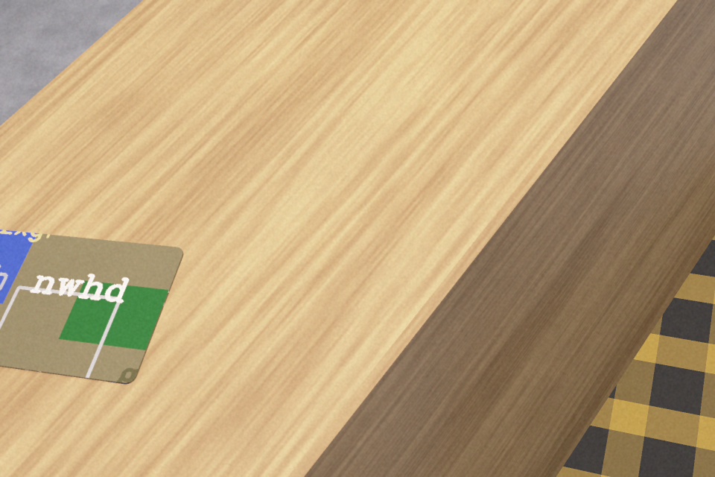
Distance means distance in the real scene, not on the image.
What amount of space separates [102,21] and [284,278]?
184.5 cm

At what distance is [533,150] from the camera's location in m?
0.341

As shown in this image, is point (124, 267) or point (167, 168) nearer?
point (124, 267)

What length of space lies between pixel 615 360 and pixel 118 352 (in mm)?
348

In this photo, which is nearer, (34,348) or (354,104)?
(34,348)

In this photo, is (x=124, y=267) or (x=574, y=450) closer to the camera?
(x=124, y=267)

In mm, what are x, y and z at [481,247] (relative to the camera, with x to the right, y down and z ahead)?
(41, 3, 320)

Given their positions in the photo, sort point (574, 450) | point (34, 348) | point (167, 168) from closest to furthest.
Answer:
1. point (34, 348)
2. point (167, 168)
3. point (574, 450)

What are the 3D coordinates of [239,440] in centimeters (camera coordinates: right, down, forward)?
(-3.6, 6.2, 29.3)

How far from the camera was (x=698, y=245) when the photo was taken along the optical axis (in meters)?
0.628

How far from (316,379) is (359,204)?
6.9 cm

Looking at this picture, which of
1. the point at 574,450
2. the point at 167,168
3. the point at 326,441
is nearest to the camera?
the point at 326,441

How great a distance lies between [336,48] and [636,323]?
28.8 centimetres

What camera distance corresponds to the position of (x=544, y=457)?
20.94 inches

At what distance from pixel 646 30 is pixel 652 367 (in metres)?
0.305

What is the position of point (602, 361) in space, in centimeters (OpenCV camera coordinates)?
(13.9, 7.0, 54.5)

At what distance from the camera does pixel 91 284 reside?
0.337 m

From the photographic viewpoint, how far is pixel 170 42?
1.334 ft

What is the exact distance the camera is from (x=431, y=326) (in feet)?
1.027

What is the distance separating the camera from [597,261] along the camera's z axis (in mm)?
444

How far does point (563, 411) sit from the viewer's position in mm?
520

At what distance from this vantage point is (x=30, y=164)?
0.378m

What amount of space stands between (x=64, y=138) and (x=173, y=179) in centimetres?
5.6
